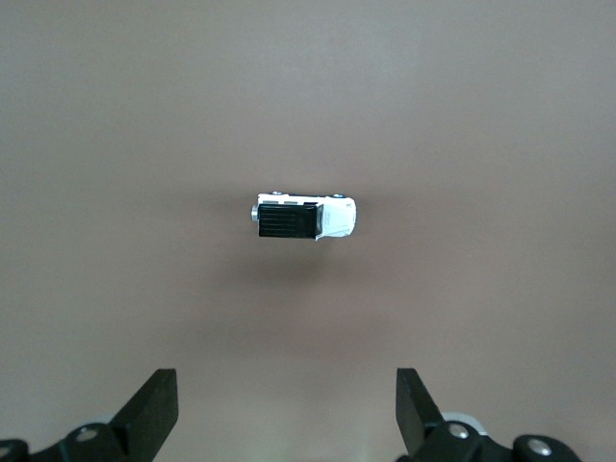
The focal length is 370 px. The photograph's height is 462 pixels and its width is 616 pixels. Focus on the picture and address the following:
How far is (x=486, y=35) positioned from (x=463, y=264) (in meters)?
0.29

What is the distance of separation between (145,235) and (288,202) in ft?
0.70

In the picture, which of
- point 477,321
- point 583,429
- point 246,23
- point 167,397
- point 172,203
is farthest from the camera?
point 583,429

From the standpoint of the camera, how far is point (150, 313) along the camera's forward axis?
1.792 ft

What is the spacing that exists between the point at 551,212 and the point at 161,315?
56.5 centimetres

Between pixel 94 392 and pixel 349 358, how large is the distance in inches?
16.16

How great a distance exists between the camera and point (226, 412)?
1.968ft

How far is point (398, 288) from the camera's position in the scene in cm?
53.2

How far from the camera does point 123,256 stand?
1.708ft

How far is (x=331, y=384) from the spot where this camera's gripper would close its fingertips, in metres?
0.45

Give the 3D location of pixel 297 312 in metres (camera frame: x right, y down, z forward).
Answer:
(-0.019, 0.113, 0.546)

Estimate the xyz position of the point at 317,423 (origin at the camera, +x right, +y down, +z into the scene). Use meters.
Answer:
(0.010, 0.308, 0.606)

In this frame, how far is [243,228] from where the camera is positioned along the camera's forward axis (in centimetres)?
50.8

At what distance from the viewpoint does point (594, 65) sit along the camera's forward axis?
1.448 ft

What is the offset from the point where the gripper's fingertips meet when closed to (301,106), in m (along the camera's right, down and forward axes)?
(-0.001, -0.221, 0.294)

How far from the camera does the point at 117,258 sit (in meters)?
0.52

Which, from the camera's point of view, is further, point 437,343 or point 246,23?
point 437,343

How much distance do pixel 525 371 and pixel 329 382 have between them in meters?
0.30

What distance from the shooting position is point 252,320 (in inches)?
21.63

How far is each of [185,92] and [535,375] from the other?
650mm

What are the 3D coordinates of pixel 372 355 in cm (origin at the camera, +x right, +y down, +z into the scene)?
(9.3, 18.3, 56.5)

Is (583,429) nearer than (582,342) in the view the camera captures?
No

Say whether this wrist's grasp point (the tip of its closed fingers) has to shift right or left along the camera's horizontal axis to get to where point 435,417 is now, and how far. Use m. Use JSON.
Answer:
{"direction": "right", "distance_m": 0.049}

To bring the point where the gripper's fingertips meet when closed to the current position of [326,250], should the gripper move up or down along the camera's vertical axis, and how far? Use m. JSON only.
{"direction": "up", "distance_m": 0.041}

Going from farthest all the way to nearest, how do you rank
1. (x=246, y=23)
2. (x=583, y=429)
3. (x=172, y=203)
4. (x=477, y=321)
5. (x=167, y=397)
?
(x=583, y=429) > (x=477, y=321) > (x=172, y=203) > (x=246, y=23) > (x=167, y=397)

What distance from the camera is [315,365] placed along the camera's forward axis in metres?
0.57

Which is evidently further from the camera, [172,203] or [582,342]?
[582,342]
